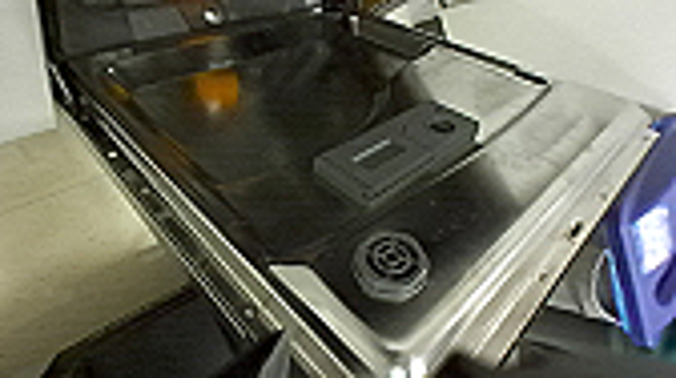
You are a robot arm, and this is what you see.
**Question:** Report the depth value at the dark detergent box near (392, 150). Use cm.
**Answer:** 37.4 cm

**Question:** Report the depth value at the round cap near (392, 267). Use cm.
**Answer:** 24.3 cm

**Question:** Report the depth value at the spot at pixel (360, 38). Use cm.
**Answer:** 70.7 cm

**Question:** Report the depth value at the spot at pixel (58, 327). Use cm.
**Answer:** 67.2 cm

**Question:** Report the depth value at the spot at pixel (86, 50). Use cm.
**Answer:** 54.9 cm

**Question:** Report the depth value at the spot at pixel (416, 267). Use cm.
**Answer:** 24.3 cm

